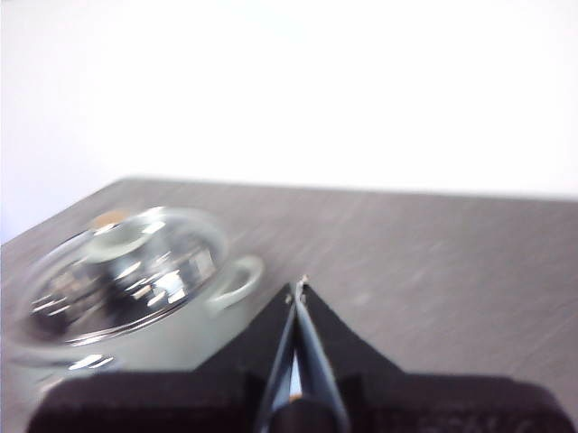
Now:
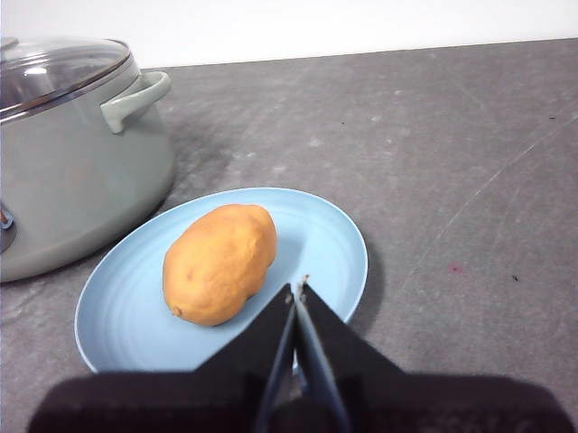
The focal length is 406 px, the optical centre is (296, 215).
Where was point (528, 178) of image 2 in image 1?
[549, 375]
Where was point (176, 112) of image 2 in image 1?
[243, 241]
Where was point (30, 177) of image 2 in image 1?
[153, 362]
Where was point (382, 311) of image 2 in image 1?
out of view
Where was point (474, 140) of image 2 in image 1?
[504, 320]
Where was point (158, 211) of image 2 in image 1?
hidden
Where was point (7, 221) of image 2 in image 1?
hidden
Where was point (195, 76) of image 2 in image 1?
[258, 197]
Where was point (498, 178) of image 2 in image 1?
[523, 371]
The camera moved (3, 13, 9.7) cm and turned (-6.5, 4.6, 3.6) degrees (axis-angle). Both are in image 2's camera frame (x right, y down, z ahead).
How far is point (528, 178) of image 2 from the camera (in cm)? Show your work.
Same point in image 1: (549, 375)
Lens distortion: small
Corrected for the turn = (549, 375) rotated by (6.5, -4.6, -3.6) degrees = (506, 304)
Parallax in y = 304 - 178 = 126 px
Pixels from centre = 304 - 215 = 89 px
Depth = (focal length · move down - pixels from centre · move ahead) / parallax = (406 · 13 - 89 · 9.7) / 126 = (5278 - 863.3) / 126 = 4414.7 / 126 = 35.0 cm
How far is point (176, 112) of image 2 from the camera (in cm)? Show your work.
Same point in image 1: (243, 241)
Lens distortion: small
Corrected for the turn = (243, 241) rotated by (6.5, -4.6, -3.6) degrees = (210, 199)
Parallax in y = 199 - 112 = 87 px
Pixels from centre = 199 - 215 = -16 px
Depth = (focal length · move down - pixels from centre · move ahead) / parallax = (406 · 13 - (-16) · 9.7) / 87 = (5278 - (-155.2)) / 87 = 5433.2 / 87 = 62.5 cm
